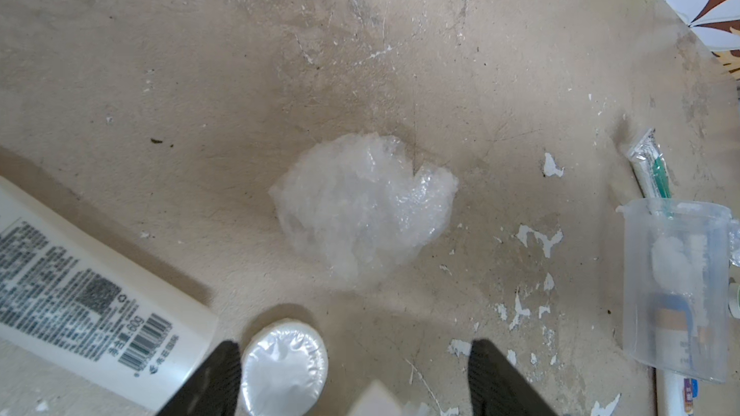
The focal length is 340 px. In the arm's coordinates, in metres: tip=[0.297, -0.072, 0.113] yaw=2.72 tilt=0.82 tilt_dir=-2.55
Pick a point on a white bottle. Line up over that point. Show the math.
White bottle: at (31, 278)
Spot straight below the gripper: (265, 304)
Error right in the image ≈ -0.091 m
Error up in the image ≈ 0.018 m
Image right, in the arm's axes = (cos(yaw), sin(yaw)) = (cos(2.72), sin(2.72)) = (-0.912, 0.409)
Image up, in the arm's axes = (-sin(yaw), cos(yaw)) = (-0.409, -0.912)
Move = error right · image right + error up · image up = -0.091 · (-0.912, 0.409) + 0.018 · (-0.409, -0.912) = (0.076, -0.054) m
Goal = tip + move = (0.297, -0.072) + (0.076, -0.054) = (0.373, -0.126) m
Length of the move = √(0.076² + (-0.054)²) = 0.093 m
Lined up already (within 0.02 m)? 0.093 ≥ 0.02, so no
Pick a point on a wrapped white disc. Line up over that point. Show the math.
Wrapped white disc: at (284, 373)
Spot straight below the gripper: (265, 304)
Error right in the image ≈ 0.012 m
Error up in the image ≈ -0.034 m
Image right, in the arm's axes = (cos(yaw), sin(yaw)) = (cos(2.72), sin(2.72)) = (-0.912, 0.409)
Image up, in the arm's axes = (-sin(yaw), cos(yaw)) = (-0.409, -0.912)
Move = error right · image right + error up · image up = 0.012 · (-0.912, 0.409) + (-0.034) · (-0.409, -0.912) = (0.003, 0.036) m
Goal = tip + move = (0.297, -0.072) + (0.003, 0.036) = (0.300, -0.036) m
Length of the move = √(0.003² + 0.036²) = 0.036 m
Lined up already (within 0.02 m)? 0.036 ≥ 0.02, so no
